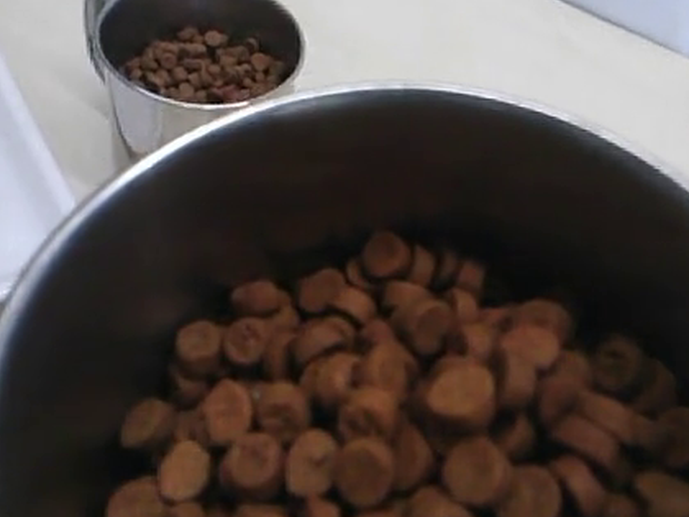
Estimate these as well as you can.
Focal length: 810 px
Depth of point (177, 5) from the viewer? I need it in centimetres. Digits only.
36.4

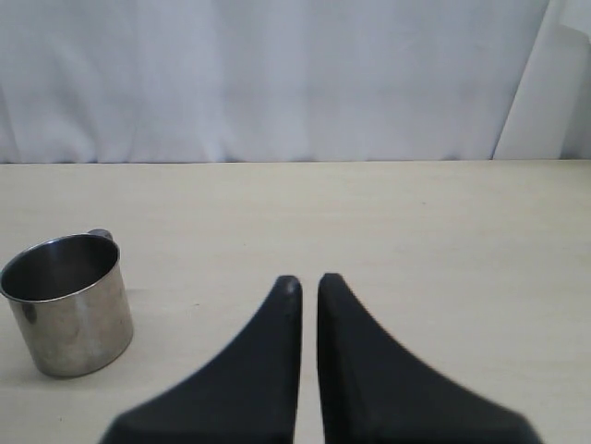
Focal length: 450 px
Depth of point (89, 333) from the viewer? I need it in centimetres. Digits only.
33.6

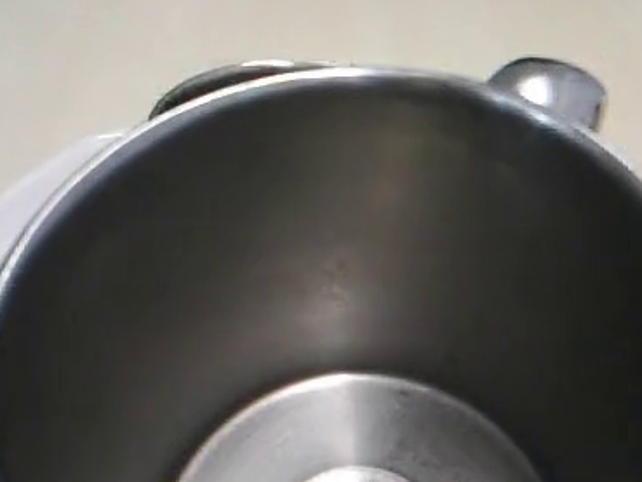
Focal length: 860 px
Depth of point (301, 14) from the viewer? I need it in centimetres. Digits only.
51.0

